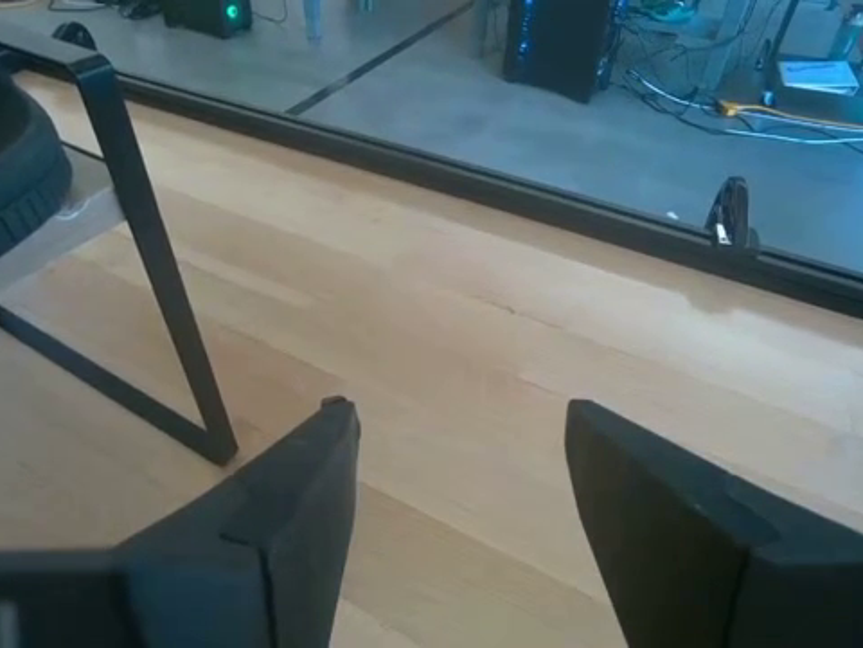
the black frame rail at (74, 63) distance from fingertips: 141 millimeters
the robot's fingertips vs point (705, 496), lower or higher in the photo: higher
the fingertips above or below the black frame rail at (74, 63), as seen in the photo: below
